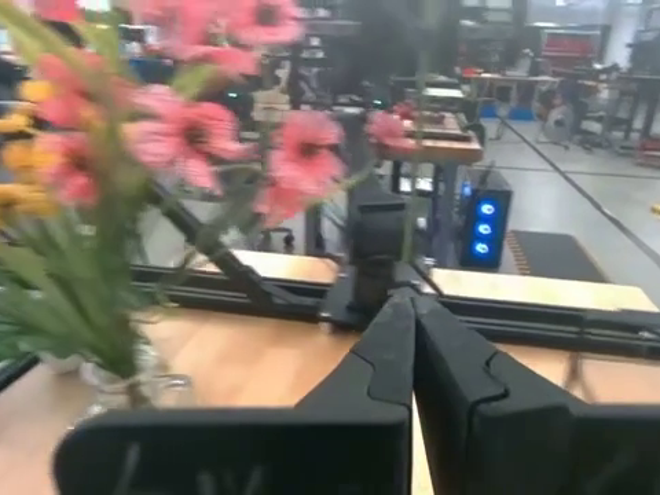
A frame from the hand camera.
How far off is pixel (69,173) from whoever took this picture? (Unit: cm) Roughly is fine. 20
How far off is pixel (91,343) from whoever took this picture? (Unit: cm) Roughly is fine. 29
How far off is pixel (651,461) from whoever took this picture? (Unit: cm) Roughly is fine. 3
How far off is pixel (523,94) from whoever took this picture? (Unit: cm) Roughly is fine. 435
How far off is pixel (513,156) from whoever took this picture? (Unit: cm) Roughly is fine. 418
How far off is pixel (118,248) from whoever took this picture? (Unit: cm) Roughly is fine. 25
what depth is pixel (337,272) at
(Unit: cm) Roughly is fine. 64
How far is pixel (513,156) located from pixel (69,173)? (Unit: cm) Roughly is fine. 449
